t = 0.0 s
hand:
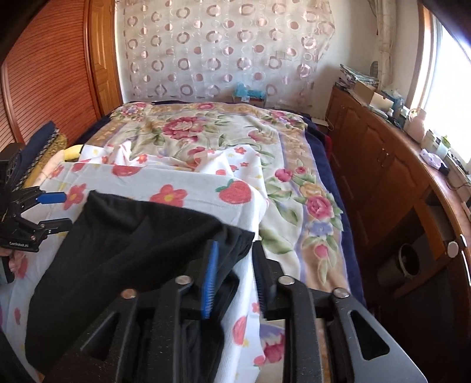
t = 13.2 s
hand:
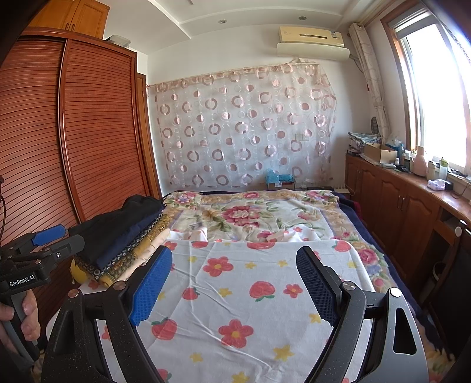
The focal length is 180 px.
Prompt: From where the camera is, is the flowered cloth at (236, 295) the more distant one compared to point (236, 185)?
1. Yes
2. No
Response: 2

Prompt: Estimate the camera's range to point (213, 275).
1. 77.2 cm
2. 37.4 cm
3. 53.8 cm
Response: 2

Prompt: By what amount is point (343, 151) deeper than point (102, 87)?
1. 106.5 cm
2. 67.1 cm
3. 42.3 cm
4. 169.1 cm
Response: 1

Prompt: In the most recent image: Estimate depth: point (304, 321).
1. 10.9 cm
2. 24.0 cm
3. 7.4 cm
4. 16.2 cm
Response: 2

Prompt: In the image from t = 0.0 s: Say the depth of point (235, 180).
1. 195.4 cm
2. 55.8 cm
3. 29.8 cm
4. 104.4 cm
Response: 3

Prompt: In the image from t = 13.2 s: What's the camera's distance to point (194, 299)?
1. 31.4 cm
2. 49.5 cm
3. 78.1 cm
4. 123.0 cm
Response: 1

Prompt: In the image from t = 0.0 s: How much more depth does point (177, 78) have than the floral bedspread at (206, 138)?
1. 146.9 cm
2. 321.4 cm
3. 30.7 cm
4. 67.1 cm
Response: 4

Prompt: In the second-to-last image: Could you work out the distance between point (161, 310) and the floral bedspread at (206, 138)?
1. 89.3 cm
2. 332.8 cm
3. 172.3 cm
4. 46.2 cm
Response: 1

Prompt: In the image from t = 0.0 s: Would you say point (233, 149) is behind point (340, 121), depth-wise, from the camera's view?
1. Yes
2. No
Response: 2

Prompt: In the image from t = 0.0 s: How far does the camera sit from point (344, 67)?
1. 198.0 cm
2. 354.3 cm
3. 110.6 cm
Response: 3

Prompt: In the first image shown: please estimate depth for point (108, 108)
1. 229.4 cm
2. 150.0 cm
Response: 2

